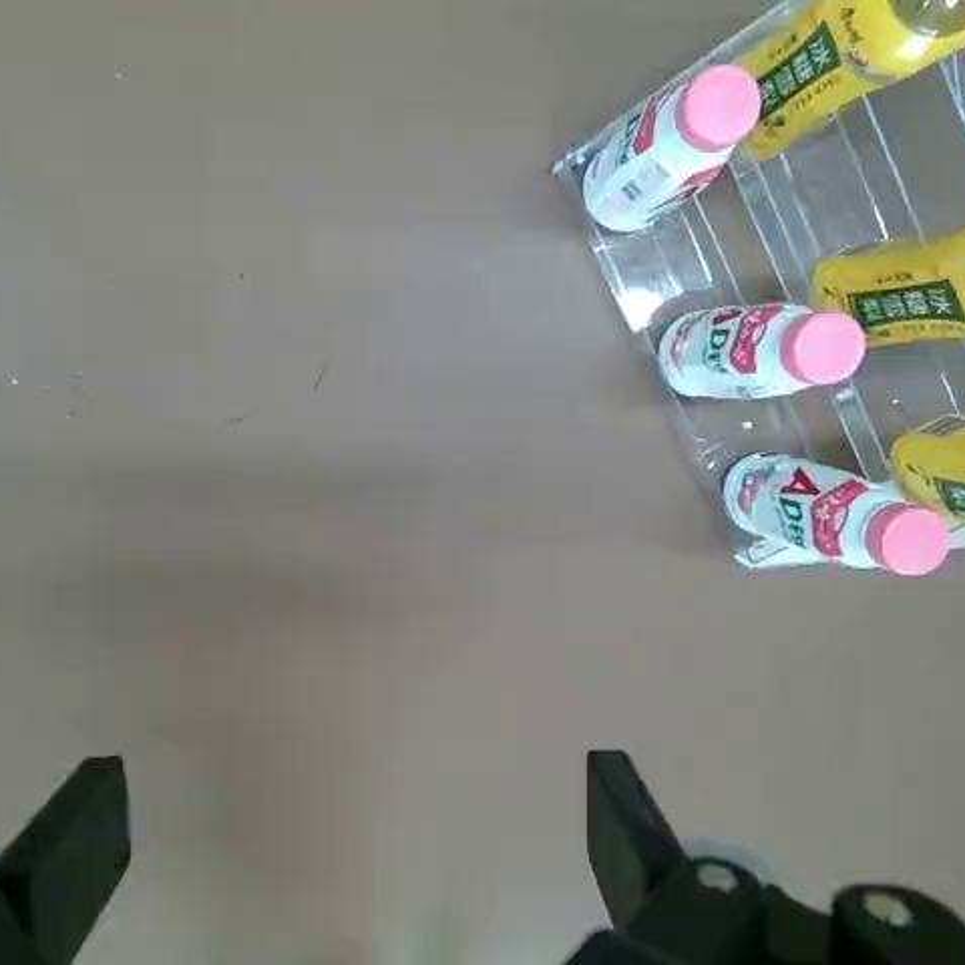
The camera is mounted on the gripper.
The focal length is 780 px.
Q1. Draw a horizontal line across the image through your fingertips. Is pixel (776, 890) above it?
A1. No.

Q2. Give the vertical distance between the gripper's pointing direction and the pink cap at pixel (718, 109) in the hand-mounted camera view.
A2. 220 millimeters up.

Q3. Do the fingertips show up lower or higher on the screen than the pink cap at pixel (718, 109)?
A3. Lower.

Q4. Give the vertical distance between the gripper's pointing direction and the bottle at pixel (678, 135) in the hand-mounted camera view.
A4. 212 millimeters up.

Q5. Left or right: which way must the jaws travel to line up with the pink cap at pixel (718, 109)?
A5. Right.

